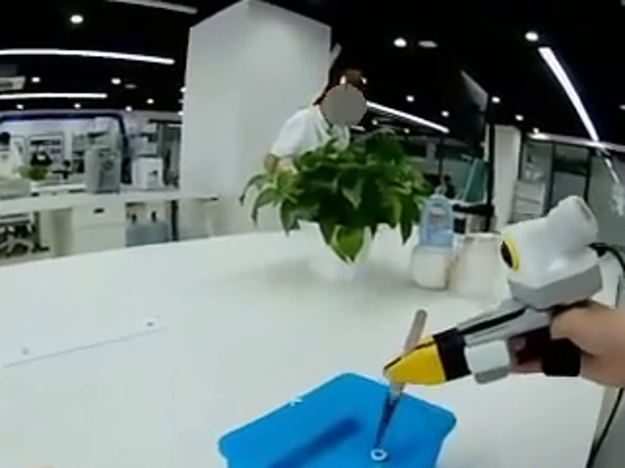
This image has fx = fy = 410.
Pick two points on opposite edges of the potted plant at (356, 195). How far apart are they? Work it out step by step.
True span: about 31.6 cm
Endpoints: (285, 226), (417, 170)
Span in pixels = sqrt((417 - 285)^2 + (226 - 170)^2) = 143 px
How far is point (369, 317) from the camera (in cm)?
69.3
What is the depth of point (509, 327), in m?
0.267
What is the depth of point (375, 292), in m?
0.838
